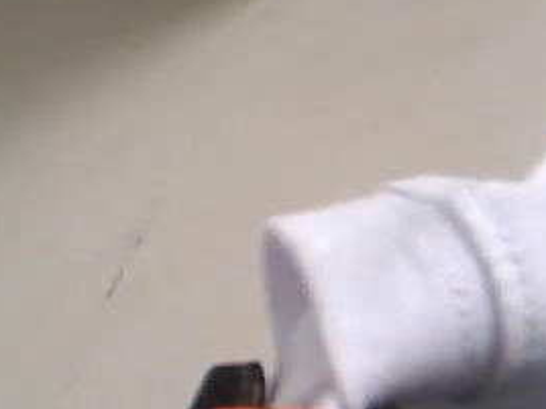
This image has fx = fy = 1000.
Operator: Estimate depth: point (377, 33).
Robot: 499 mm, roughly.
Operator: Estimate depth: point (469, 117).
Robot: 449 mm, roughly.
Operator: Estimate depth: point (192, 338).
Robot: 454 mm, roughly.
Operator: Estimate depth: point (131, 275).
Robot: 485 mm, roughly.
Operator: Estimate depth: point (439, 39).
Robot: 482 mm, roughly.
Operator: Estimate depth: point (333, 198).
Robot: 461 mm, roughly.
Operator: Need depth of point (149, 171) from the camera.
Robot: The camera is 515 mm from point (149, 171).
